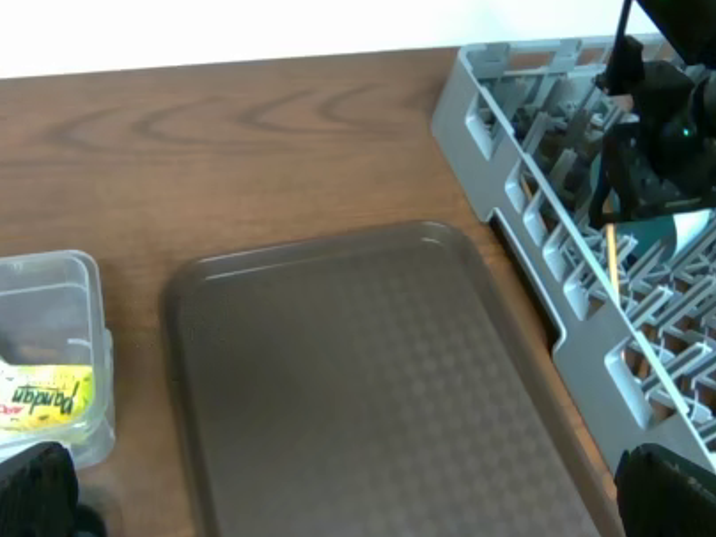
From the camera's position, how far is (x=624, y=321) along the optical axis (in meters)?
0.44

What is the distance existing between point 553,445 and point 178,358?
1.035ft

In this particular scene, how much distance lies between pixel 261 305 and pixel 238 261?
0.05 meters

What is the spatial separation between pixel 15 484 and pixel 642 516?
0.307 feet

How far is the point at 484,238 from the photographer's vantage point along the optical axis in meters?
0.59

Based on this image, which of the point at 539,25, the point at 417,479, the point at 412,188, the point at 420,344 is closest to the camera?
the point at 417,479

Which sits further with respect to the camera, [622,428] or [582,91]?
[582,91]

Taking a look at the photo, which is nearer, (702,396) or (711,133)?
(711,133)

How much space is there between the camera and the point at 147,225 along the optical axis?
1.766ft

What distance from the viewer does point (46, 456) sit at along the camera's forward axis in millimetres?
87

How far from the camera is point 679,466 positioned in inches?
3.26

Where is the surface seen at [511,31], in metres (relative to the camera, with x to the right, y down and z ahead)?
(0.211, -0.327, 0.793)

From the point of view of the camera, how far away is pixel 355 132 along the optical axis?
2.149 feet

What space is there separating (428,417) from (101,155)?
41.0cm

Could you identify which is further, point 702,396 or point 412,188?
point 412,188

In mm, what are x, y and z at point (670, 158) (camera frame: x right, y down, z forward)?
(215, -76, 396)

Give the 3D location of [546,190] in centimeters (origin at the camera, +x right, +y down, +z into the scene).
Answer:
(16.5, -6.8, 50.4)

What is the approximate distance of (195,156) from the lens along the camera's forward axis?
0.60 m

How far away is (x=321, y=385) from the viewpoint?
1.547 feet

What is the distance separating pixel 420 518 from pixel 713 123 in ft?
1.09

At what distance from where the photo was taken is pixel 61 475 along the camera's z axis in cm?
9.1

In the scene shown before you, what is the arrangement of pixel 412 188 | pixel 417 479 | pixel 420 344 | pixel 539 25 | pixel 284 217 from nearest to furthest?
pixel 417 479, pixel 420 344, pixel 284 217, pixel 412 188, pixel 539 25

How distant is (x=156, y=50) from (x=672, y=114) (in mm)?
534
